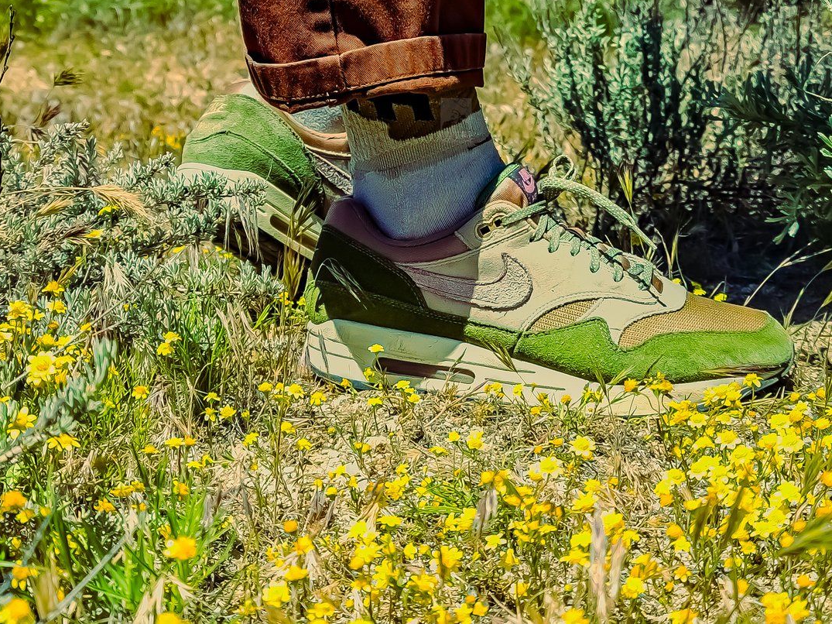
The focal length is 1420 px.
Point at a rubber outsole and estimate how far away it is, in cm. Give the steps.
Pixel: (464, 368)
Opposite edges: (308, 345), (765, 386)
Apparent size = sqrt((765 - 308)^2 + (386 - 345)^2) = 459 px
True size ≈ 28.8 cm
Depth = focal length * true size / apparent size = 1420 * 28.8 / 459 = 89.1 cm
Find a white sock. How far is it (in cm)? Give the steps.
Pixel: (420, 160)
Opposite edges: (352, 166), (498, 155)
Apparent size = sqrt((498 - 352)^2 + (166 - 155)^2) = 146 px
True size ≈ 9.3 cm
Depth = focal length * true size / apparent size = 1420 * 9.3 / 146 = 90.5 cm
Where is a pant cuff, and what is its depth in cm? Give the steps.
Pixel: (374, 70)
Opposite edges: (257, 87), (484, 56)
Apparent size = sqrt((484 - 257)^2 + (87 - 56)^2) = 229 px
True size ≈ 13.2 cm
Depth = focal length * true size / apparent size = 1420 * 13.2 / 229 = 81.9 cm
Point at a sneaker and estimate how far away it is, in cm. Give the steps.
Pixel: (525, 308)
Opposite edges: (313, 279), (789, 341)
Apparent size = sqrt((789 - 313)^2 + (341 - 279)^2) = 480 px
True size ≈ 30.1 cm
Depth = focal length * true size / apparent size = 1420 * 30.1 / 480 = 89.0 cm
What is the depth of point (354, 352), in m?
0.902
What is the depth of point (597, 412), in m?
0.839
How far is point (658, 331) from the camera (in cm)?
87.5
